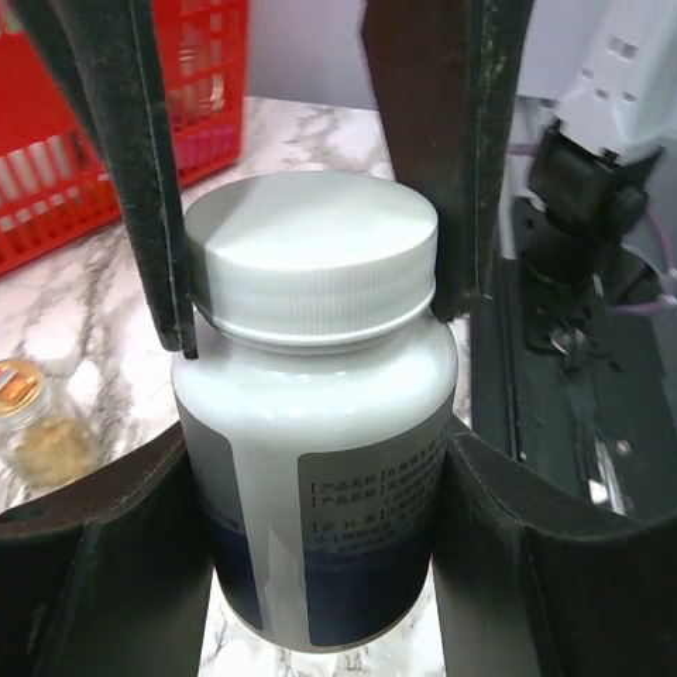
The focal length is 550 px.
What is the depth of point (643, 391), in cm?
43.9
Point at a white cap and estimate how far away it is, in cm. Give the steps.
Position in the image: (309, 257)
Opposite edges: (192, 258), (435, 258)
Apparent span = 435 - 192 = 243 px
Physical span: about 3.4 cm
Depth = focal length * physical span / apparent span = 550 * 3.4 / 243 = 7.7 cm
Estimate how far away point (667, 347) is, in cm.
46.9
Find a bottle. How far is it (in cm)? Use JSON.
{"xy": [315, 394], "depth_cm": 7.9}
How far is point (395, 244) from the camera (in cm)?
7.5
